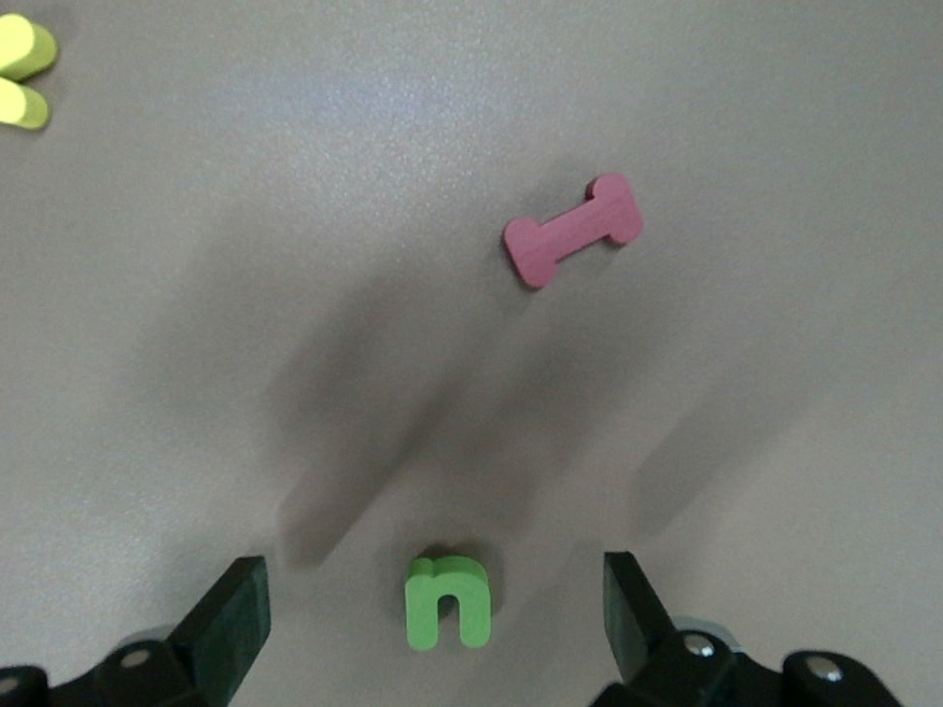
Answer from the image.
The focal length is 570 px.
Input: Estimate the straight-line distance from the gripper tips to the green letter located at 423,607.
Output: 0.5 in
